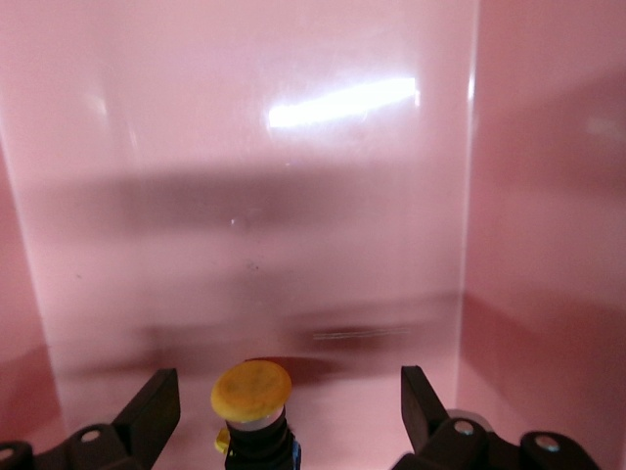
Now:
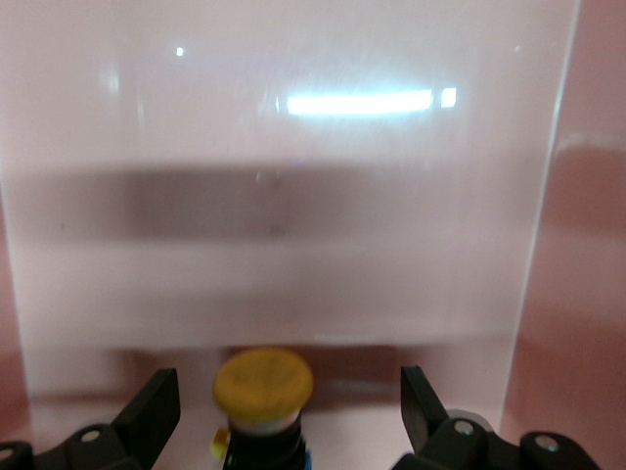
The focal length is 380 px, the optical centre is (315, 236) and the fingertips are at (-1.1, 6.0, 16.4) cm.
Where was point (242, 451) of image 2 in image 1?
[239, 445]
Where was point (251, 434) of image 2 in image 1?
[245, 430]
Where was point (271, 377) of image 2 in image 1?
[256, 385]
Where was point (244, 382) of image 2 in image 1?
[235, 390]
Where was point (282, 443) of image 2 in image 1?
[271, 434]
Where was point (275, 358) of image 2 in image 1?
[259, 369]
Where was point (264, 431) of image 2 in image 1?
[254, 427]
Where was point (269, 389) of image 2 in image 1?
[255, 395]
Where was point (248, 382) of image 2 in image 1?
[238, 390]
